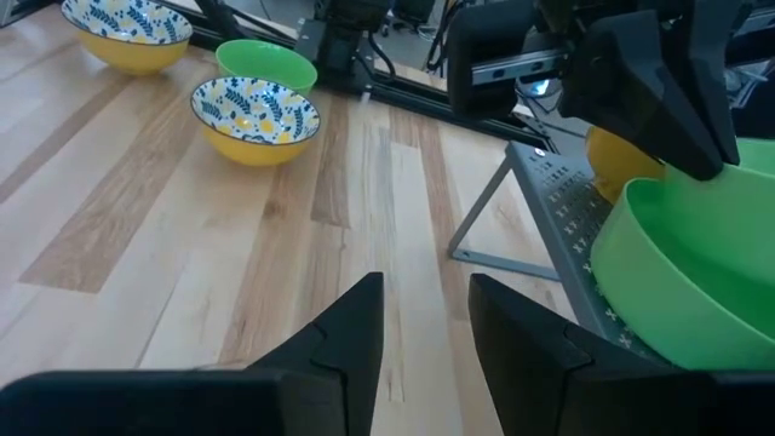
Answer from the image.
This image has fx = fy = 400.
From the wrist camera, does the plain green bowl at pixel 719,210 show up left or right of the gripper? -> My answer: right.
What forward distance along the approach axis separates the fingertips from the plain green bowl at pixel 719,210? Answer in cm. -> Around 6.4 centimetres to go.
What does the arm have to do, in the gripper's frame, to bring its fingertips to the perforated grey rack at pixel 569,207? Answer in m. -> Move 0.117 metres to the right, 0.033 metres down and 0.171 metres forward.
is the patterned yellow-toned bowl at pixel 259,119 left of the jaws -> yes
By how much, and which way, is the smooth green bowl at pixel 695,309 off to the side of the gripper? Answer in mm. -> Best guess: 114 millimetres to the right.
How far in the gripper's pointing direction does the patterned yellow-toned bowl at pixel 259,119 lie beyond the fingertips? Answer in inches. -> 13.8 inches along the approach axis.
